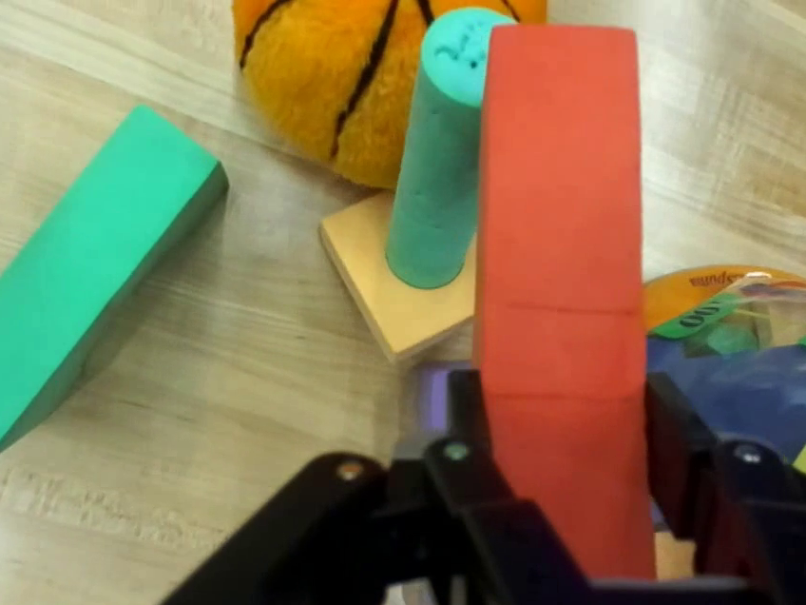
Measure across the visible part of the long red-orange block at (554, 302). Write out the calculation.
Real span ≈ 3.9 cm
Edges: (476, 305), (642, 299)
Apparent span = sqrt((642 - 476)^2 + (305 - 299)^2) = 166 px
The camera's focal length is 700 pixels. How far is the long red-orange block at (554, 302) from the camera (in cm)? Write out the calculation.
Depth = focal length * real span / apparent span = 700 * 3.9 / 166 = 16.4 cm
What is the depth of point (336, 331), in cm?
37.0
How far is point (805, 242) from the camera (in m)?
0.427
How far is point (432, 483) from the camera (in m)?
0.115
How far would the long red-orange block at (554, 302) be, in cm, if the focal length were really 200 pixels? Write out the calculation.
Depth = focal length * real span / apparent span = 200 * 3.9 / 166 = 4.7 cm
